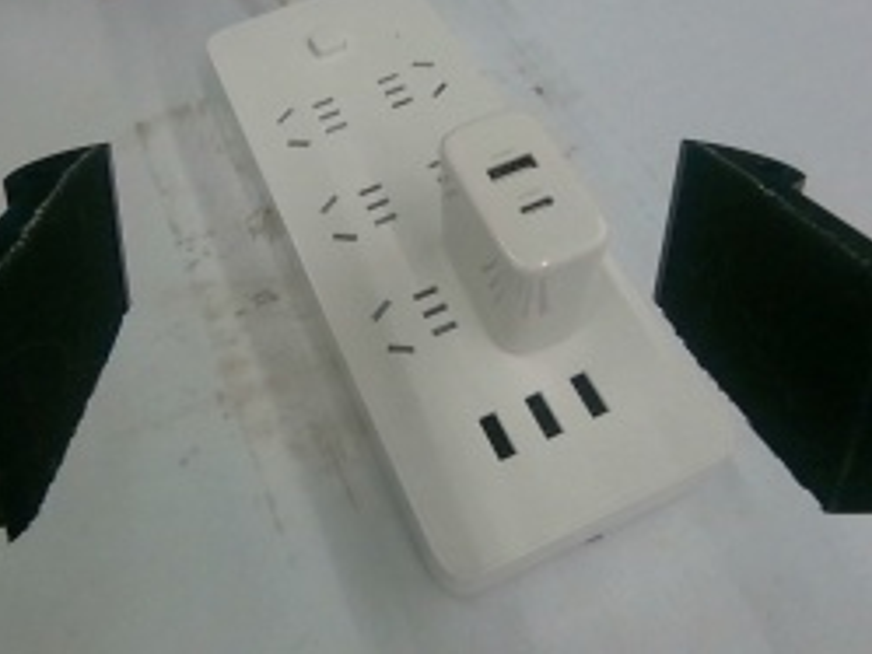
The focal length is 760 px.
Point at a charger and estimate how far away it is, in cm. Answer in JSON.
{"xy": [523, 229], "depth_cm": 18.3}
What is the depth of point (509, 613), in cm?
20.5
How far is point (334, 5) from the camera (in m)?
0.296
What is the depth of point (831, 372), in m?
0.081
